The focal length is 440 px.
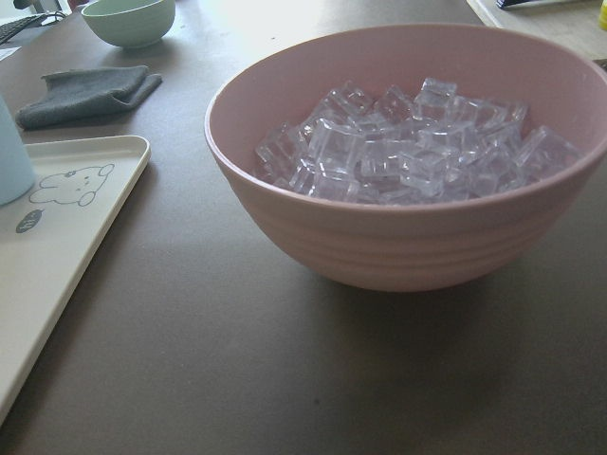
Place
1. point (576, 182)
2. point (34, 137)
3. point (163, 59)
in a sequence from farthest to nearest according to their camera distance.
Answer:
point (163, 59), point (34, 137), point (576, 182)

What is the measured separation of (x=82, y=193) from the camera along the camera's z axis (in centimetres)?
36.5

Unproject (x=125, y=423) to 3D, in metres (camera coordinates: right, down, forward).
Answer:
(-0.087, 0.094, 0.215)

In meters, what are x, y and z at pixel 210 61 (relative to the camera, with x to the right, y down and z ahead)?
(-0.118, -0.213, 0.556)

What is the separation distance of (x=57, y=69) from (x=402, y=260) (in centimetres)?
61.0

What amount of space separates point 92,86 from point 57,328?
350mm

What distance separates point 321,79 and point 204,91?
8.70 inches

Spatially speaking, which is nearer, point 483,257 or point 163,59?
point 483,257

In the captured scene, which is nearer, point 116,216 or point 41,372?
point 41,372

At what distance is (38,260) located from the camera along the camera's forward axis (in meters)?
0.310

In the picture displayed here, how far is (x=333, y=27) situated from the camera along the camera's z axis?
1.945ft

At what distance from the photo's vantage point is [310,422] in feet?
0.669

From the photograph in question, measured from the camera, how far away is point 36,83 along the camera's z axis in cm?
56.9

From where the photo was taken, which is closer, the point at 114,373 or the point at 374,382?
the point at 374,382

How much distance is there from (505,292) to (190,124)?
0.327 m

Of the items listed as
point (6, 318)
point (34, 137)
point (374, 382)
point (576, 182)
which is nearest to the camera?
point (576, 182)

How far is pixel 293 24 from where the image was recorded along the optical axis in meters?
0.622

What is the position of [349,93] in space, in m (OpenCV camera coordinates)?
(0.033, -0.099, 0.319)

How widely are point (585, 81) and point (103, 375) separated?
29.0cm

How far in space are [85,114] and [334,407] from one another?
421 millimetres

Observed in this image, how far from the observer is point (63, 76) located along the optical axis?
54.5 centimetres

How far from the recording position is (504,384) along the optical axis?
0.206 metres

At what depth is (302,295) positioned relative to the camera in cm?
26.1
